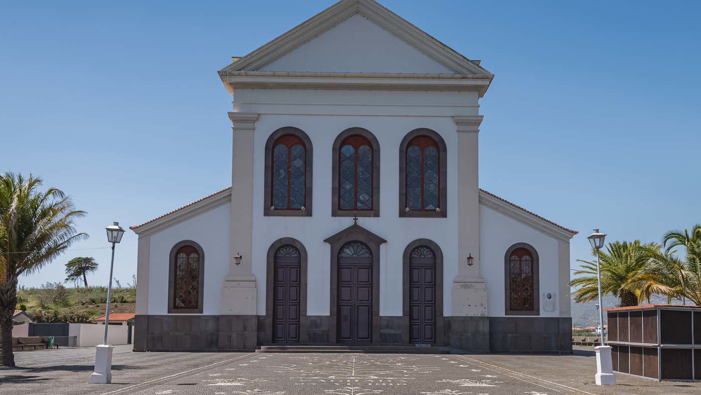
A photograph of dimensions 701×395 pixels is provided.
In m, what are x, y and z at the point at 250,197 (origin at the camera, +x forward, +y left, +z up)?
(28.98, 3.92, 0.01)

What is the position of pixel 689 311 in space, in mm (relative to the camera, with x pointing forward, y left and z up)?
(16556, -7591, -2542)

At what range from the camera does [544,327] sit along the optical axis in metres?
28.3

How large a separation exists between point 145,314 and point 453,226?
40.3 ft

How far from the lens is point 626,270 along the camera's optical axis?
116 ft

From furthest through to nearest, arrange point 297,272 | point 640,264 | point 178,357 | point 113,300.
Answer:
point 113,300, point 640,264, point 297,272, point 178,357

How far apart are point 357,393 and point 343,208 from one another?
16158mm

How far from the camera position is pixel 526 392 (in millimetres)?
14066

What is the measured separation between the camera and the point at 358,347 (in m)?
27.1

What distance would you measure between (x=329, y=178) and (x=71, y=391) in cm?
1672

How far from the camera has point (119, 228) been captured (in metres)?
16.4

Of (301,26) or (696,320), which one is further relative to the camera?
(301,26)

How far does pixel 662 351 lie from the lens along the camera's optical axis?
16.6 m

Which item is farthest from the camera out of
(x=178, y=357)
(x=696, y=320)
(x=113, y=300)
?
(x=113, y=300)

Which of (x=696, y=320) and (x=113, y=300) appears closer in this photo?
(x=696, y=320)

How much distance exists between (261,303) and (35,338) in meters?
13.7

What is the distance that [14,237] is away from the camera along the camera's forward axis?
20.6m

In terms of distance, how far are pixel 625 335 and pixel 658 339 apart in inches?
76.4

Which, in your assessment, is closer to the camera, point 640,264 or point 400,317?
point 400,317

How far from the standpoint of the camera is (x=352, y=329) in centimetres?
2857

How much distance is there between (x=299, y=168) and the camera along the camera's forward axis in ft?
97.0

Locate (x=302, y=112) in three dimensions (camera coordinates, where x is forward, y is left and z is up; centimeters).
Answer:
(2963, 192, 342)

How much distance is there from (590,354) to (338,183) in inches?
476
